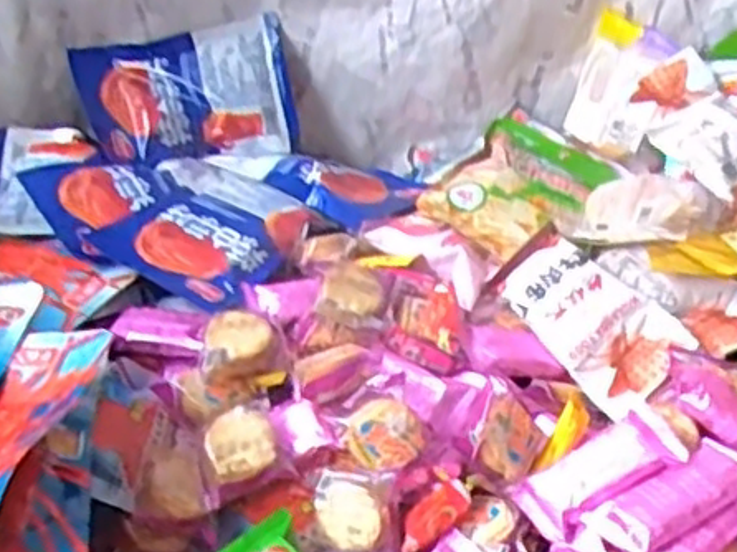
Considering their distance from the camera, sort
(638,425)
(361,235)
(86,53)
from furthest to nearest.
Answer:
1. (86,53)
2. (361,235)
3. (638,425)

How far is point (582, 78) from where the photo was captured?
79.9 centimetres

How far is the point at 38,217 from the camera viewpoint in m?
0.698

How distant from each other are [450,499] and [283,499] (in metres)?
0.097

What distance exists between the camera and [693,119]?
0.710 m

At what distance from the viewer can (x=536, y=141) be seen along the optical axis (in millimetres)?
780

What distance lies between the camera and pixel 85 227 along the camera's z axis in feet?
2.201

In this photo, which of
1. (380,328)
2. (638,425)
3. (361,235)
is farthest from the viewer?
(361,235)

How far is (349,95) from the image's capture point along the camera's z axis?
83.5 cm

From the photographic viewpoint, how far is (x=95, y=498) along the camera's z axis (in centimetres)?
49.5

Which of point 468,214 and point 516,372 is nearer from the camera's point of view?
point 516,372

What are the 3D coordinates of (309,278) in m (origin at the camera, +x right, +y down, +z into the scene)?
(-0.039, 0.002, 0.644)

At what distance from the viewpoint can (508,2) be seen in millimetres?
763

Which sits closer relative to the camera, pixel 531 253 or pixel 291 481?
pixel 291 481

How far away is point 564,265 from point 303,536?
249 millimetres

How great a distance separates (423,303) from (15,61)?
16.19 inches

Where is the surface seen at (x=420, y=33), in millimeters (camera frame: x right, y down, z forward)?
(42, -196, 783)

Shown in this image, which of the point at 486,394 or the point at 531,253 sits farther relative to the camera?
the point at 531,253

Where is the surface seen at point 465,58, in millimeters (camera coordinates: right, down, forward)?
(79, -177, 789)

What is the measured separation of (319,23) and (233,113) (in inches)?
4.08

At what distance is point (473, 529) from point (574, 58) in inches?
17.58

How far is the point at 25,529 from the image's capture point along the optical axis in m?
0.456

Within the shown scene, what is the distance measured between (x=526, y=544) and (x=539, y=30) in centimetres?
43.5
